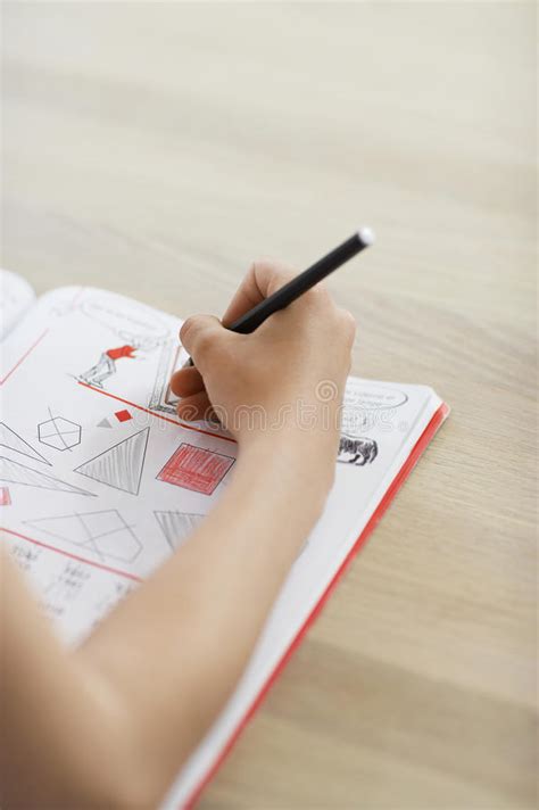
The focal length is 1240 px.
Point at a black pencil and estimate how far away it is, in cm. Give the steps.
Position in the image: (301, 282)
Endpoints: (185, 364), (370, 232)
Span in the image = √((370 - 185)² + (364 - 232)²) = 227 px
Physical span ≈ 10.3 cm
Distance = focal length · physical span / span in the image = 1240 · 10.3 / 227 = 56.3 cm
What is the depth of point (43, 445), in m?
0.601
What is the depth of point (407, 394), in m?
0.630
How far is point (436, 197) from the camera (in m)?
0.770
